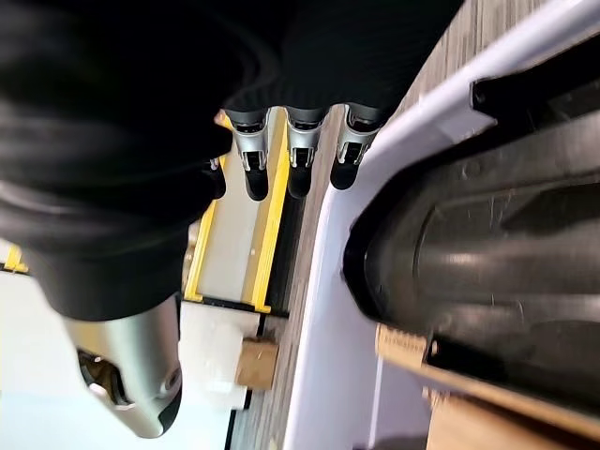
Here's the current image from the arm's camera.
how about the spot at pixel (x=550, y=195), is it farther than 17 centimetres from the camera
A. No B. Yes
A.

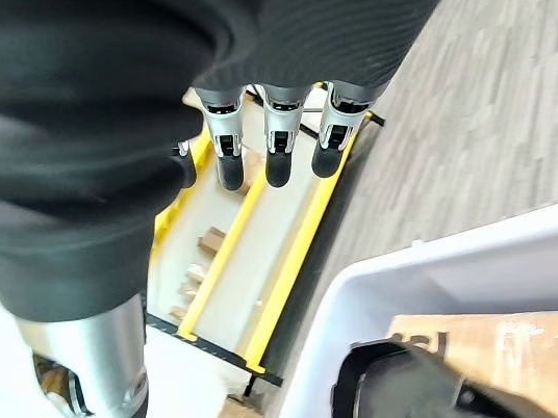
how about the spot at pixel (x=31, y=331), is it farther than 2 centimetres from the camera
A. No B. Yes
B.

